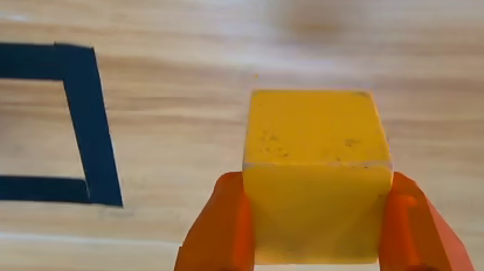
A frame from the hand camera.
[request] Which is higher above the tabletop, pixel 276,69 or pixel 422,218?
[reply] Pixel 422,218.
